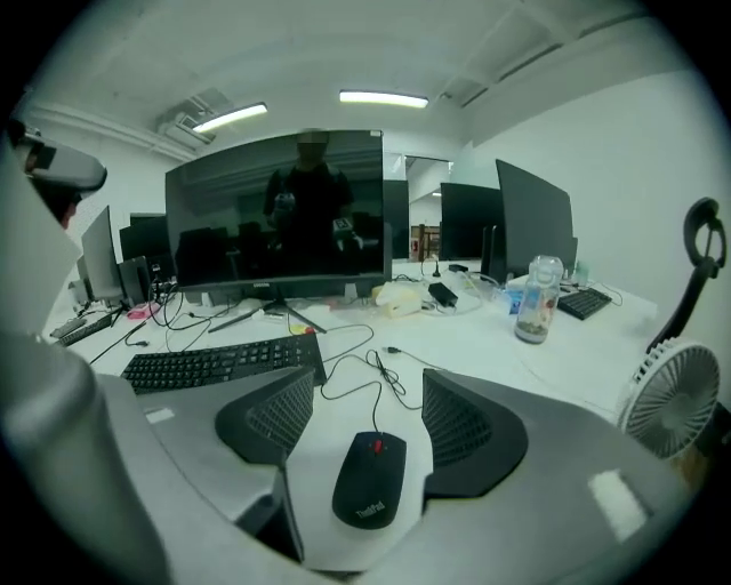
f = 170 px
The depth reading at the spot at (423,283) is 0.655 meters.
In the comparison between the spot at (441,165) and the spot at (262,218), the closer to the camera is the spot at (262,218).
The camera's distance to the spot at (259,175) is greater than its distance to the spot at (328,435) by 0.153 meters.
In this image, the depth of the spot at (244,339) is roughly 0.332 meters.
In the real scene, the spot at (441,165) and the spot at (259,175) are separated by 3.379 meters, point to point.
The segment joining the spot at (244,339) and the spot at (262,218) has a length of 0.279 meters.
